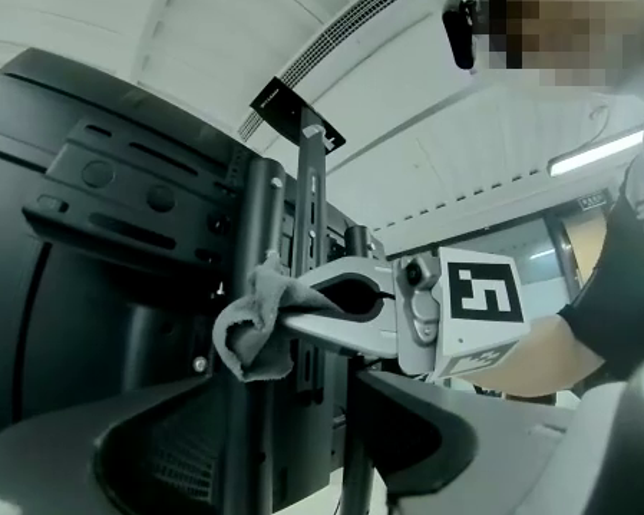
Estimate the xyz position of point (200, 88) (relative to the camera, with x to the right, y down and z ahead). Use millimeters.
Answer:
(-848, -1276, 1220)

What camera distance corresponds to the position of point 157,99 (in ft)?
0.946

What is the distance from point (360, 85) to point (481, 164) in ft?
5.750

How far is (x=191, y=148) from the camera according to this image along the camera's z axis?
0.310 metres

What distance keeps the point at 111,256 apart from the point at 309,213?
0.921 ft

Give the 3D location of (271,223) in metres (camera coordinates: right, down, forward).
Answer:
(-0.052, -0.037, 0.221)

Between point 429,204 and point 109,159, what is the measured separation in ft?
10.397

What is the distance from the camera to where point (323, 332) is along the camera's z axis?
16.1cm

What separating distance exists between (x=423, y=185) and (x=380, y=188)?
1.676ft

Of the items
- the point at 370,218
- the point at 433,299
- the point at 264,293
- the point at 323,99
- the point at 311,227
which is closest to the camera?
the point at 264,293

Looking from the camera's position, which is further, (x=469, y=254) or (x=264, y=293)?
(x=469, y=254)

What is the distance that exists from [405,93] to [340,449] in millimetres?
1649

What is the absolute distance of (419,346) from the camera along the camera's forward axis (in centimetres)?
15.3

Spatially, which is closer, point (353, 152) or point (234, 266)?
point (234, 266)

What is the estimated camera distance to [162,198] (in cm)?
18.2

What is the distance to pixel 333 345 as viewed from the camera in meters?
0.163

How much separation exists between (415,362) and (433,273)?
6.9 centimetres

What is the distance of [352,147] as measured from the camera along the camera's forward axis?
153.1 centimetres

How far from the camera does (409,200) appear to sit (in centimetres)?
270.7

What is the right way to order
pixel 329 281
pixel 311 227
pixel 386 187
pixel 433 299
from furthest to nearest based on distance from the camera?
1. pixel 386 187
2. pixel 311 227
3. pixel 329 281
4. pixel 433 299

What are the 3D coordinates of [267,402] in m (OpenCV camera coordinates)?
(-0.039, 0.111, 0.141)

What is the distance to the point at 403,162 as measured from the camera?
82.78 inches

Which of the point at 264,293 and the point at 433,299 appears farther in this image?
the point at 433,299
